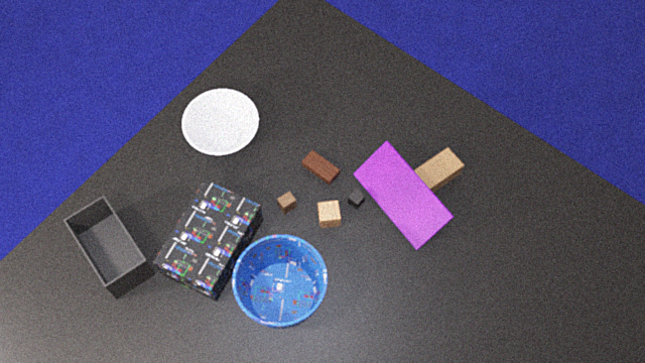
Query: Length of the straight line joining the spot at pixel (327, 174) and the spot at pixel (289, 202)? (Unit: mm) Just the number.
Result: 87
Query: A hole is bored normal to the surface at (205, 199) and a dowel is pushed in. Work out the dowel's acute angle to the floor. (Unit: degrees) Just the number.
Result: 90
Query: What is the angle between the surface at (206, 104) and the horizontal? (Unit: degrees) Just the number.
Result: 54
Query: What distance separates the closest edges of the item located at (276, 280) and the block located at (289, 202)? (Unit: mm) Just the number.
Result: 74
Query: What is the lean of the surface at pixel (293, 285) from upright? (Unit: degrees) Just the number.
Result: 90
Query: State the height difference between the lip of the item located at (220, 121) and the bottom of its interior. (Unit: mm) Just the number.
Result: 49
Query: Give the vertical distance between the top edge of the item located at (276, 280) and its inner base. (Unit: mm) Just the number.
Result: 77
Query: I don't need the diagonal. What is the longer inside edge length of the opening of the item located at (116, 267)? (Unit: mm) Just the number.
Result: 135
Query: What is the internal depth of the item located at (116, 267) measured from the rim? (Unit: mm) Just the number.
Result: 67
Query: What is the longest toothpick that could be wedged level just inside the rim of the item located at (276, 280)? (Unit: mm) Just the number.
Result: 138
